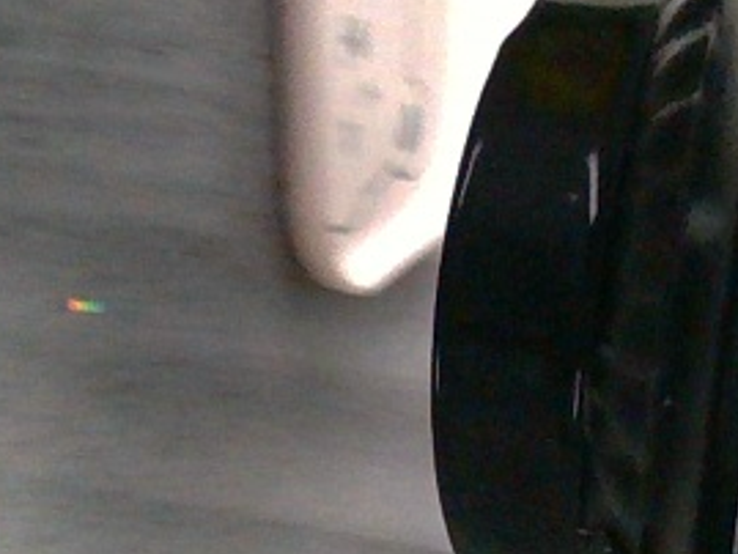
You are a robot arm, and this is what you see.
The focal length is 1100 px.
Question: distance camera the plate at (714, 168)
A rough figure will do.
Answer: 8 centimetres or so.

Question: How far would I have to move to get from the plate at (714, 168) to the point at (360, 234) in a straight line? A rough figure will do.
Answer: 28 centimetres

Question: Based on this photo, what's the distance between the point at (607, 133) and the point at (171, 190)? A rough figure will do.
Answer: 17 centimetres or so.

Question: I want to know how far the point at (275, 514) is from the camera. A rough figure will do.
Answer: Roughly 34 centimetres.

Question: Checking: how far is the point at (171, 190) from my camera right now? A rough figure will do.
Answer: 26 centimetres.

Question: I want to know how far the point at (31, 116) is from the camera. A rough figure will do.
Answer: That's 21 centimetres.

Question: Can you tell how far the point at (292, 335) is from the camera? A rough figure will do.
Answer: Approximately 33 centimetres.

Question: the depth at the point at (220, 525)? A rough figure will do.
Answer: Close to 30 centimetres.

